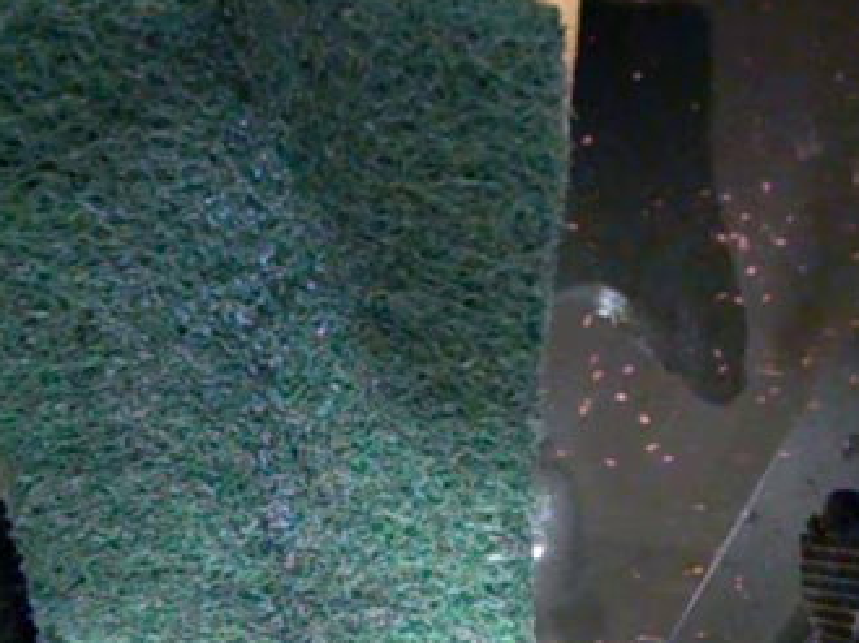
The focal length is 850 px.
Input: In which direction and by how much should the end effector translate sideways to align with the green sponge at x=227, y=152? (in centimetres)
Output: My estimate is 1.6 cm left.
